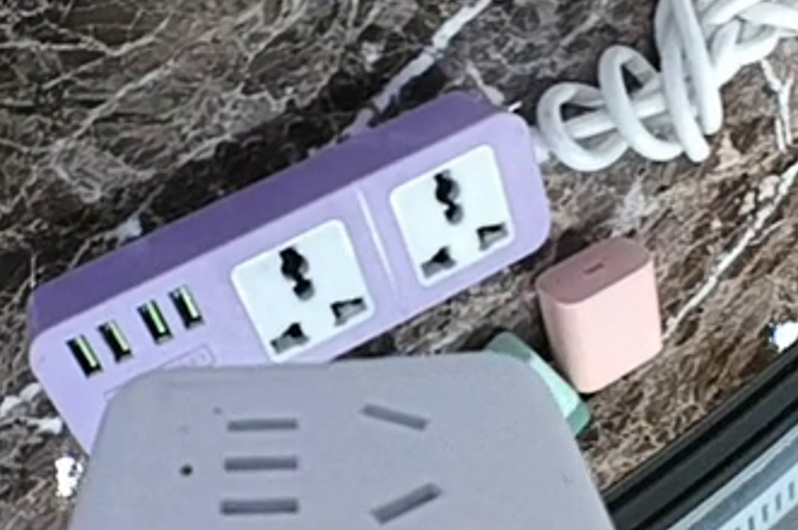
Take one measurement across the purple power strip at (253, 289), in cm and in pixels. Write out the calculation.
True span: about 15.6 cm
Edges: (47, 388), (533, 157)
Span in the image = sqrt((533 - 47)^2 + (388 - 157)^2) = 538 px
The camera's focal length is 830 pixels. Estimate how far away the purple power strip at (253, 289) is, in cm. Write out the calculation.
Depth = focal length * true span / span in the image = 830 * 15.6 / 538 = 24.1 cm
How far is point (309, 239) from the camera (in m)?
0.23
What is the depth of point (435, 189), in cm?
24.2
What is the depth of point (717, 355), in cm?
34.8
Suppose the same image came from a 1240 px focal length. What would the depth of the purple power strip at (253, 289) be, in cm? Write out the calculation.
Depth = focal length * true span / span in the image = 1240 * 15.6 / 538 = 36.0 cm
